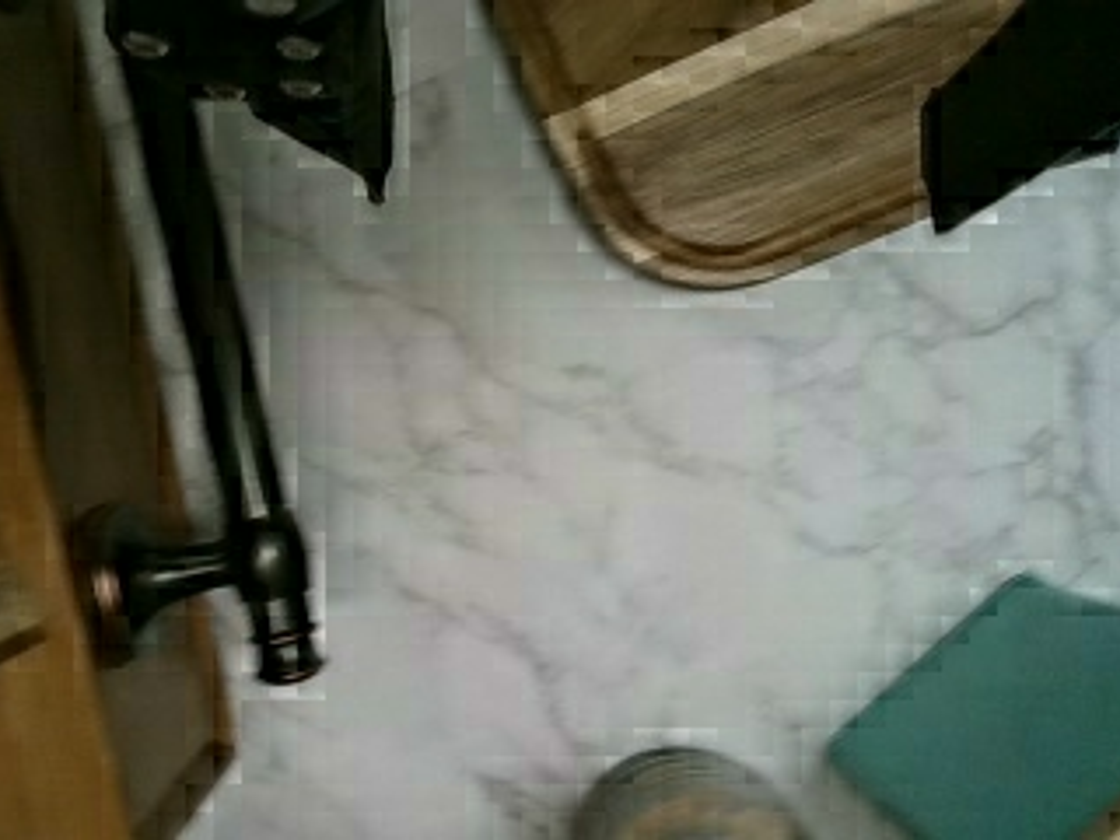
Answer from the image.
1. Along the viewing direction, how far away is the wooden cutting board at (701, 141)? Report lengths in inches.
~16.1 inches
